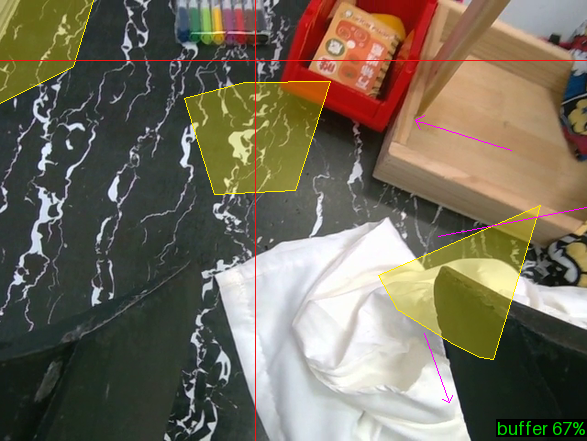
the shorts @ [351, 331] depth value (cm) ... 32
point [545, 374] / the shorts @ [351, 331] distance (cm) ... 25
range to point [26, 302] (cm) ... 35
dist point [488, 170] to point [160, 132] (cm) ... 36
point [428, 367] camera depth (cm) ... 29
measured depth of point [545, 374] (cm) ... 7
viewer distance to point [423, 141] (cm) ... 44
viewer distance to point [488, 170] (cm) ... 44
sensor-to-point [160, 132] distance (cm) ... 41
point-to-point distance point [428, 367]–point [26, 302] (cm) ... 34
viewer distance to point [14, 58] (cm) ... 42
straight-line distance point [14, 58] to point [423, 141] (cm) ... 44
